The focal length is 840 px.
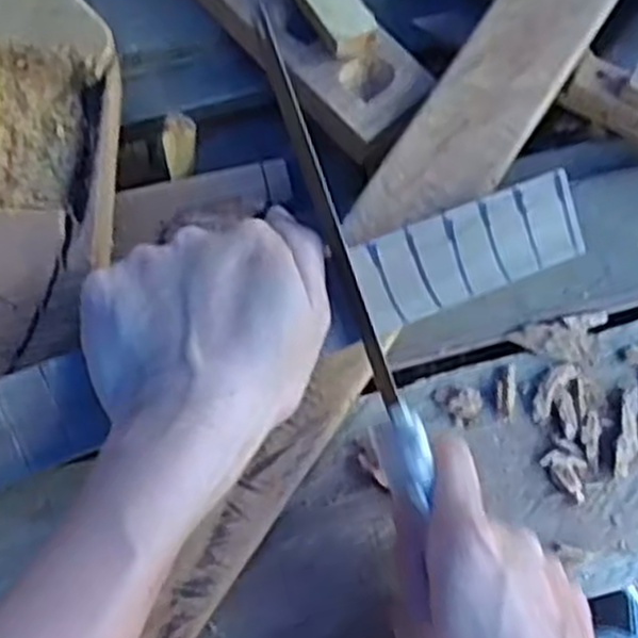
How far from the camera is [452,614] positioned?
0.300m

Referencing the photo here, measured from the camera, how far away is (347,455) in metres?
0.395

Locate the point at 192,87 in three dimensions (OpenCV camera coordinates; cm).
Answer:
(-7.0, -12.5, 48.1)

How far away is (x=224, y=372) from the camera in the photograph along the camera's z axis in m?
0.304

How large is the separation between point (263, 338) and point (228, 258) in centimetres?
3.7

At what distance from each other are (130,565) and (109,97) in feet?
0.767

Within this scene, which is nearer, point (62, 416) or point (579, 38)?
point (62, 416)

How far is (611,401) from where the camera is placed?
407 millimetres

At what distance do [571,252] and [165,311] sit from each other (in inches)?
7.34

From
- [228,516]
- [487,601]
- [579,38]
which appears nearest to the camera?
[487,601]

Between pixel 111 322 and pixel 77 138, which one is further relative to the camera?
pixel 77 138

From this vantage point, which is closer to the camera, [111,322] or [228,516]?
[111,322]

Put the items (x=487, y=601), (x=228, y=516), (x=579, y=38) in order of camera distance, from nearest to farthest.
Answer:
1. (x=487, y=601)
2. (x=228, y=516)
3. (x=579, y=38)

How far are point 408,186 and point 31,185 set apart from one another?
0.173 m

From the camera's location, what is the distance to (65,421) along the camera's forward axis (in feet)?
1.078

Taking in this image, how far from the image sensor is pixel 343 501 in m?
0.392

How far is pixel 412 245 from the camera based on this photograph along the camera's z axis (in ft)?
1.222

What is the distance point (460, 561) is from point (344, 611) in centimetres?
9.5

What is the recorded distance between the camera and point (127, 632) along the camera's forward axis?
25.4 centimetres

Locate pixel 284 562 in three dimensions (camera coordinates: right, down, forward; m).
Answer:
(-0.016, 0.115, 0.385)

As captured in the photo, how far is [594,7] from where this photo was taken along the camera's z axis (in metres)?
0.427

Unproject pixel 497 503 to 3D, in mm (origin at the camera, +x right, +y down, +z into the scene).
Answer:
(84, 88, 392)

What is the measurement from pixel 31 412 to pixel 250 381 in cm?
9.1
